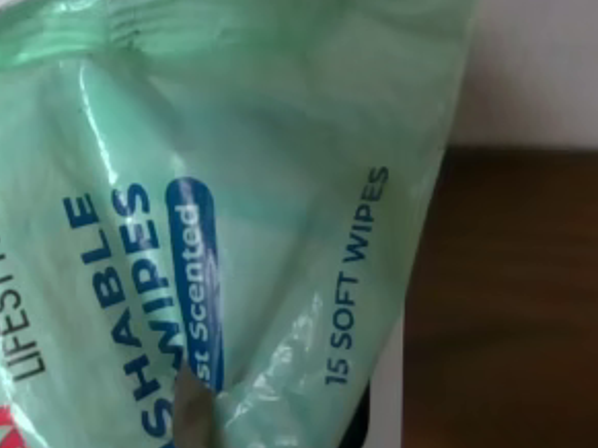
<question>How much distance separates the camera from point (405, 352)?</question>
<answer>0.237 metres</answer>
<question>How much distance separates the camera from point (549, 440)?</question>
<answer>0.225 metres</answer>
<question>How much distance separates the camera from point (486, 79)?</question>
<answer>0.237 metres</answer>
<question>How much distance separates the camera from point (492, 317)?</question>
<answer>0.243 metres</answer>
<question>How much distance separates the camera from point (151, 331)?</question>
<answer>0.063 metres</answer>
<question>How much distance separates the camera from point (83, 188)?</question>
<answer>0.066 metres</answer>
